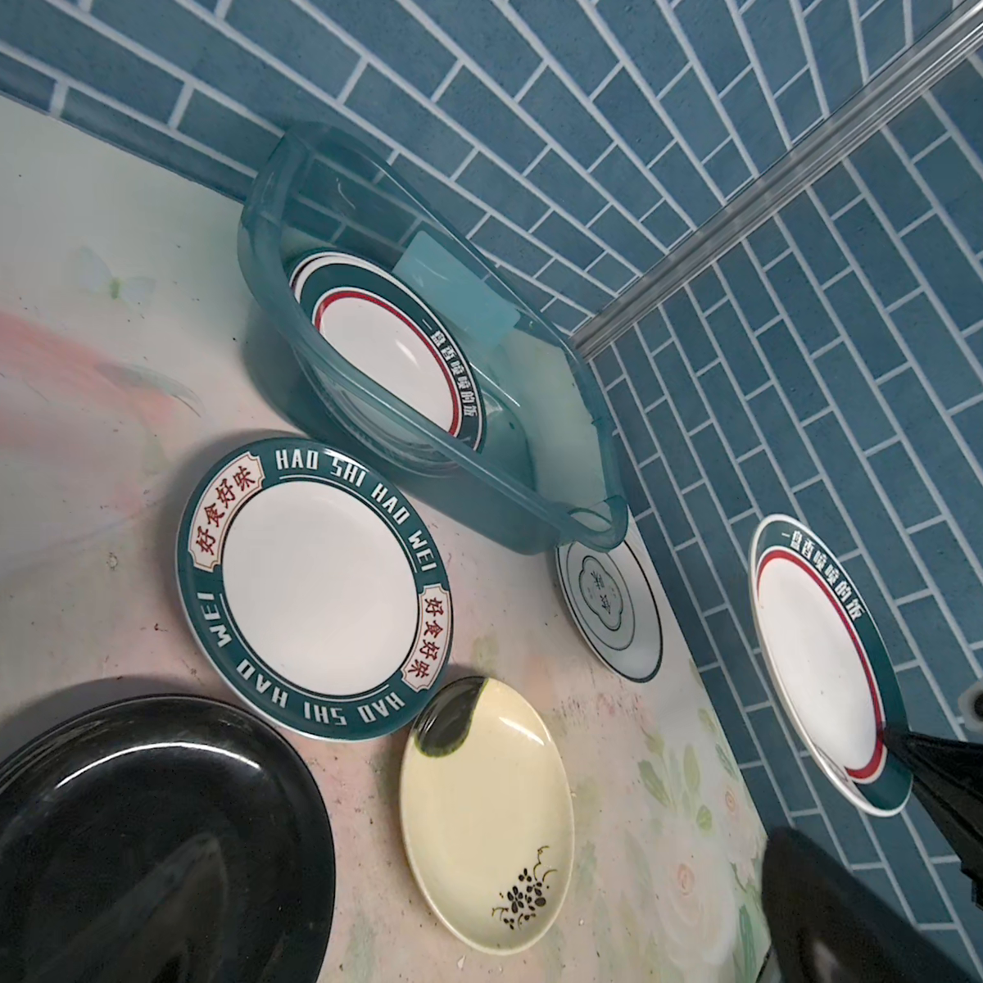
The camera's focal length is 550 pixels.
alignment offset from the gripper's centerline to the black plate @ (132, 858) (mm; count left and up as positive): (142, -118)
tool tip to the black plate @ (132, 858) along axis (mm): 85
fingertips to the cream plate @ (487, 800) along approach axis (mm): 194
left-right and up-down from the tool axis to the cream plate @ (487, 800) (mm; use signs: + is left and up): (-1, -223)
